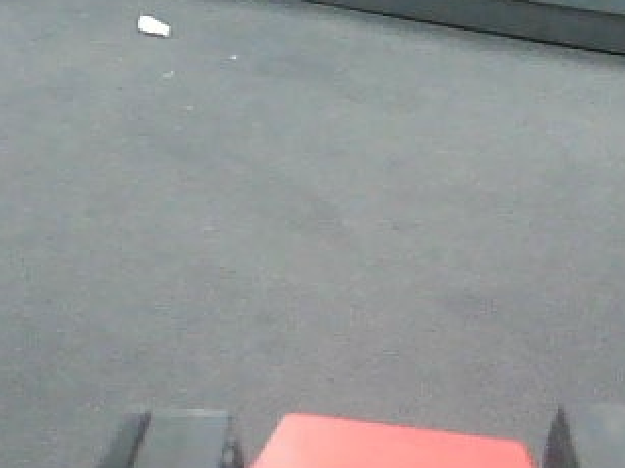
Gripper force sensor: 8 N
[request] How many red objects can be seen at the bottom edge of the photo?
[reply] There is one red object at the bottom edge.
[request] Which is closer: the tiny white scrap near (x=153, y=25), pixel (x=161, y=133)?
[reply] It's pixel (x=161, y=133).
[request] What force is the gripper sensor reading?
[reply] The gripper force sensor reads 8 N.
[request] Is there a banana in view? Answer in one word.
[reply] No
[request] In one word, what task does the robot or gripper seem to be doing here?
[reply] Cleaning
